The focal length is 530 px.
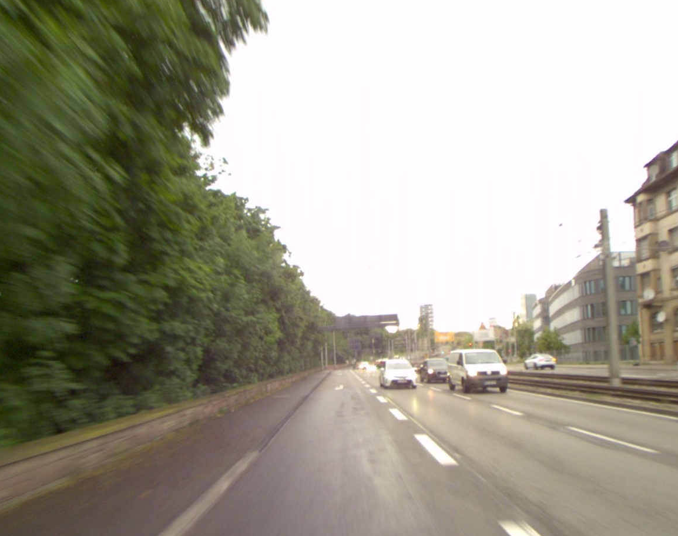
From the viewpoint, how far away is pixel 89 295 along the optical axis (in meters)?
9.56

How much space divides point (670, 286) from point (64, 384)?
49.5 metres

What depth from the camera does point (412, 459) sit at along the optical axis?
8.47 metres

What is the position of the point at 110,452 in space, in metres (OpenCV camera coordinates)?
(-3.46, 2.79, 7.74)

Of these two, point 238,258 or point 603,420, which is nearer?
point 603,420

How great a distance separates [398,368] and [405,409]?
1273 centimetres

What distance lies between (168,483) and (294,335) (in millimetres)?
29605

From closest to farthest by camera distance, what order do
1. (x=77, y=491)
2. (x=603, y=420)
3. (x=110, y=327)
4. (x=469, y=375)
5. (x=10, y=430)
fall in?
(x=77, y=491)
(x=10, y=430)
(x=110, y=327)
(x=603, y=420)
(x=469, y=375)

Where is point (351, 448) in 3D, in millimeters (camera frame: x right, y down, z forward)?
(208, 3391, 9585)

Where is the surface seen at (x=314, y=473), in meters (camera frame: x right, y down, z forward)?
(-0.39, 3.10, 7.65)

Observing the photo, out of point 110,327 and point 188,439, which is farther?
point 188,439

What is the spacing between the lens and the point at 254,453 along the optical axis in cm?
919

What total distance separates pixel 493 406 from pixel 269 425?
313 inches

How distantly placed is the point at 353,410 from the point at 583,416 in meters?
6.88

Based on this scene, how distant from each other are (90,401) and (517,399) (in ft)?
47.6

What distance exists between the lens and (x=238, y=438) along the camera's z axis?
1089cm

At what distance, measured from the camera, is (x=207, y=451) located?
933 centimetres

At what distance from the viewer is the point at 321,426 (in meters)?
13.1

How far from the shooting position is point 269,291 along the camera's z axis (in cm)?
2155

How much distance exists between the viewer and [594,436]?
10184mm

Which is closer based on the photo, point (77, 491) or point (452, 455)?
point (77, 491)

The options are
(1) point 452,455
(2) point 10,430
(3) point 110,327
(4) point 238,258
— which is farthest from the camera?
(4) point 238,258

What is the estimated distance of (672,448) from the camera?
8.72 metres
